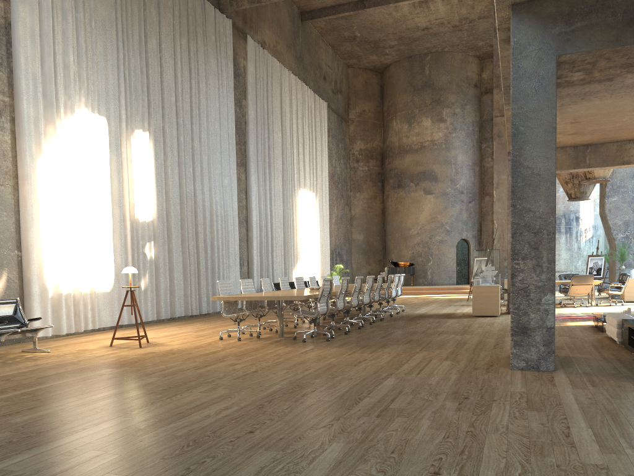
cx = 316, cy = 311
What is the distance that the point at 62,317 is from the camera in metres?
10.2

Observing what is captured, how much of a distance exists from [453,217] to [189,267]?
16435mm

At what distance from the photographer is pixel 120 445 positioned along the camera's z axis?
3.60 m

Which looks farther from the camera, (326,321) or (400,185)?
(400,185)

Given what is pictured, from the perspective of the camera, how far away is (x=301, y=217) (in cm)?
2141

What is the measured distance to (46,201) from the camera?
32.3 ft

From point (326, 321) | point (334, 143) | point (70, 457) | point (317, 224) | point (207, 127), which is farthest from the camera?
point (334, 143)

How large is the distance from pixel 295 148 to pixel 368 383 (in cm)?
1714

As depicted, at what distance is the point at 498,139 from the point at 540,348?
15.7 meters

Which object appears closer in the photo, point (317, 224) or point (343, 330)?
point (343, 330)

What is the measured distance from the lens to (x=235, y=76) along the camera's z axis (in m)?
16.9

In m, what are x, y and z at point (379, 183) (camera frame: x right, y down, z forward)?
(3.36, -6.86, 29.08)

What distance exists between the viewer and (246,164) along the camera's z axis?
57.5 feet

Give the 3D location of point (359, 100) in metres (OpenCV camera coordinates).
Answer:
(2.19, -10.93, 28.15)

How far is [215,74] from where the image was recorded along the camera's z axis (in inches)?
607

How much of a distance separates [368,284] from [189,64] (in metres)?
7.88

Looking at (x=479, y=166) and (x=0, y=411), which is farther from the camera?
(x=479, y=166)

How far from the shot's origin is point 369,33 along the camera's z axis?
2400 cm

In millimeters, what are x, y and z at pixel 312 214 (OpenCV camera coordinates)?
(-194, -4064, 22700)

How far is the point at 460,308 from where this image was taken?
1551 centimetres

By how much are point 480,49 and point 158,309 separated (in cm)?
2148

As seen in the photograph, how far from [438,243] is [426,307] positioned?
37.8ft

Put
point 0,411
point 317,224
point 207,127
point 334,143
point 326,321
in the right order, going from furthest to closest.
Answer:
point 334,143, point 317,224, point 207,127, point 326,321, point 0,411
